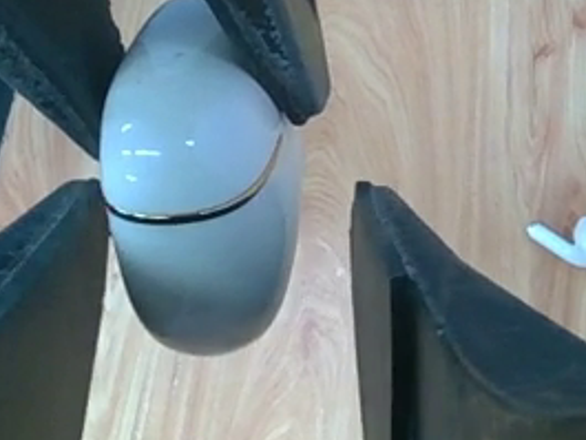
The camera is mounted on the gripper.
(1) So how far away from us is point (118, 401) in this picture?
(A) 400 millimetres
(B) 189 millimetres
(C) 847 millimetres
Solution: (A) 400 millimetres
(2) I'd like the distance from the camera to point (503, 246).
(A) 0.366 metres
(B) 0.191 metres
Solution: (A) 0.366 metres
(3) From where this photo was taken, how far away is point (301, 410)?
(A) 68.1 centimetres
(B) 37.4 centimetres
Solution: (B) 37.4 centimetres
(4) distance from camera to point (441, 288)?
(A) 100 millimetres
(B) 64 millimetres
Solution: (A) 100 millimetres
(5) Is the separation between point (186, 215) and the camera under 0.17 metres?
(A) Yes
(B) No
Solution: (A) Yes
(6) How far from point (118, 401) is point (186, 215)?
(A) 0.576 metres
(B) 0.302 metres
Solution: (B) 0.302 metres
